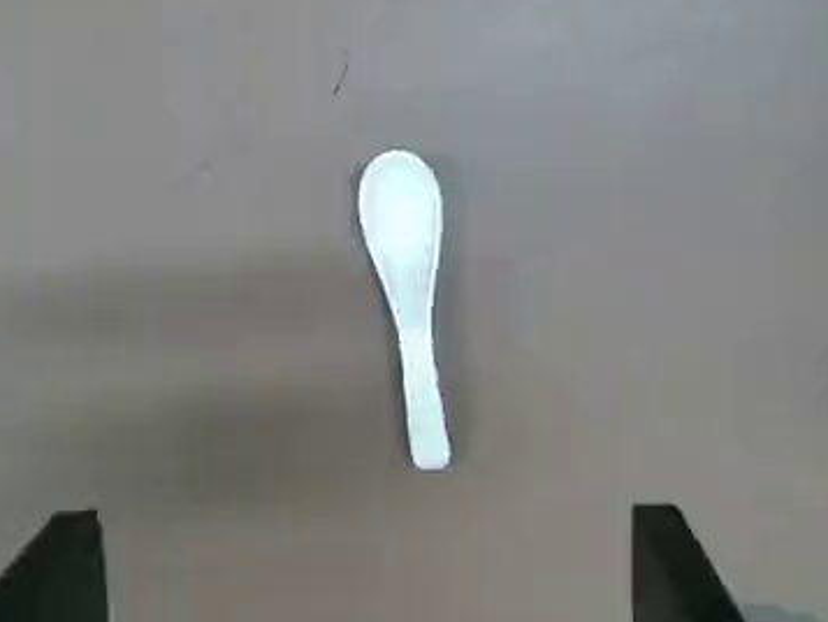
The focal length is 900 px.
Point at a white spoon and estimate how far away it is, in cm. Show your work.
Location: (400, 184)
Endpoints: (398, 151), (406, 427)
Size in the image = sqrt((406 - 398)**2 + (427 - 151)**2) = 276 px
True size ~ 12.6 cm
Distance = focal length * true size / size in the image = 900 * 12.6 / 276 = 41.1 cm
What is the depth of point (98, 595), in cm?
14.0
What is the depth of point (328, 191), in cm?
40.3
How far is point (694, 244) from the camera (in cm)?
40.6
